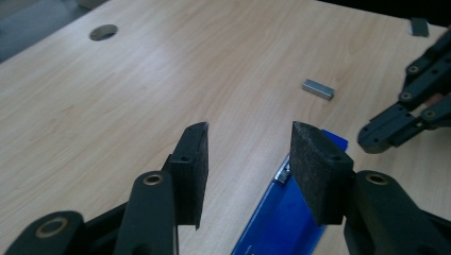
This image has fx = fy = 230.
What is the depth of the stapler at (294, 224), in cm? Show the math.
Physical size ≈ 5.3 cm
Opposite edges: (258, 204), (319, 238)
Size in the image = √((319 - 258)² + (238 - 204)²) = 70 px
Distance = focal length × physical size / size in the image = 230 × 5.3 / 70 = 17.4 cm
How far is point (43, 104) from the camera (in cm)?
30.5
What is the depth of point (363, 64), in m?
0.301
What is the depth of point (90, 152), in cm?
25.6
